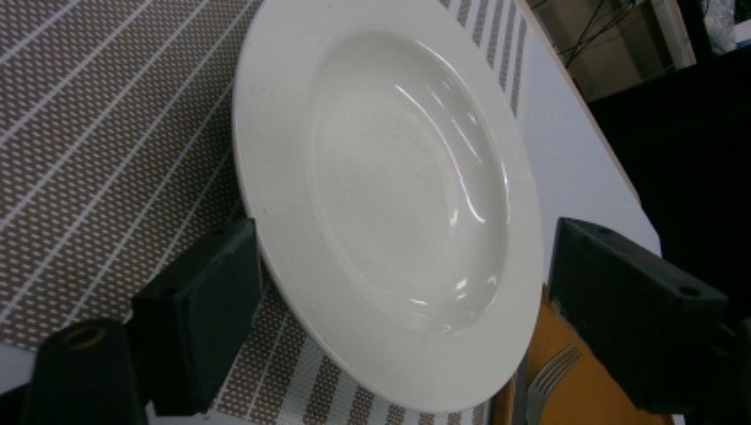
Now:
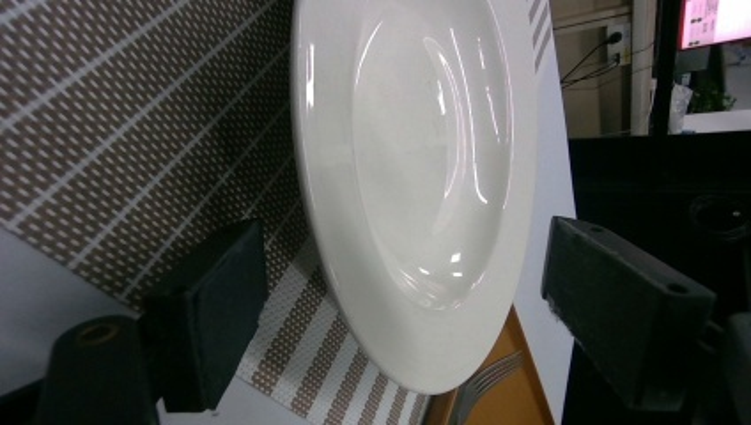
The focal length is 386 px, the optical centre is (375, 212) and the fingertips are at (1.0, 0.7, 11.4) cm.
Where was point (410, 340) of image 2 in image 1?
[419, 370]
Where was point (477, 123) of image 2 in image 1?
[455, 149]
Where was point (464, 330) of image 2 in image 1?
[484, 346]
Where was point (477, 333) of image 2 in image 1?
[500, 346]
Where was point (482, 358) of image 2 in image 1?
[511, 367]
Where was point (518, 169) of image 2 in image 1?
[512, 182]
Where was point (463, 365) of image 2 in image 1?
[488, 378]
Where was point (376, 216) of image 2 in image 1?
[361, 259]
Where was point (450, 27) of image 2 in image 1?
[409, 75]
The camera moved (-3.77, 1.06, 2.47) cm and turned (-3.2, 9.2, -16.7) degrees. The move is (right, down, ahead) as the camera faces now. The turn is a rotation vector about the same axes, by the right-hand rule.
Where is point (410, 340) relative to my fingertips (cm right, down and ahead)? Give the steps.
Match in image 1: (419, 370)
Lens distortion: small
Corrected for the turn = (419, 370) rotated by (3.2, -9.2, 16.7) degrees = (314, 343)
Shift in x = 314 - 410 = -96 px
Pixels from centre = 314 - 375 = -61 px
Depth = (focal length * move right - pixels from centre * move ahead) / shift = (386 * (-3.77) - (-61) * 2.47) / (-96) = (-1455.22 - (-150.67)) / (-96) = -1304.55 / (-96) = 13.6 cm
Right of the camera = (x - centre x) * depth / focal length = (410 - 375) * 13.6 / 386 = 1.2 cm
Down from the camera = (y - centre y) * depth / focal length = (340 - 212) * 13.6 / 386 = 4.5 cm
Offset = (right, down, depth) - fingertips = (1.2, 4.5, 13.6) - (1.0, 0.7, 11.4) = (0.2, 3.8, 2.2) cm
If I closed now, would that point be between the fingertips? no
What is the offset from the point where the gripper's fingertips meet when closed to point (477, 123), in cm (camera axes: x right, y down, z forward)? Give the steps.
Match in image 1: (455, 149)
Lens distortion: small
Corrected for the turn = (455, 149) rotated by (3.2, -9.2, 16.7) degrees = (411, 145)
Shift in x = 411 - 477 = -66 px
Pixels from centre = 411 - 375 = 36 px
Depth = (focal length * move right - pixels from centre * move ahead) / shift = (386 * (-3.77) - 36 * 2.47) / (-66) = (-1455.22 - 88.92) / (-66) = -1544.14 / (-66) = 23.4 cm
Right of the camera = (x - centre x) * depth / focal length = (477 - 375) * 23.4 / 386 = 6.2 cm
Down from the camera = (y - centre y) * depth / focal length = (123 - 212) * 23.4 / 386 = -5.4 cm
Offset = (right, down, depth) - fingertips = (6.2, -5.4, 23.4) - (1.0, 0.7, 11.4) = (5.2, -6.1, 12.0) cm
If I closed now, would that point be between the fingertips? no
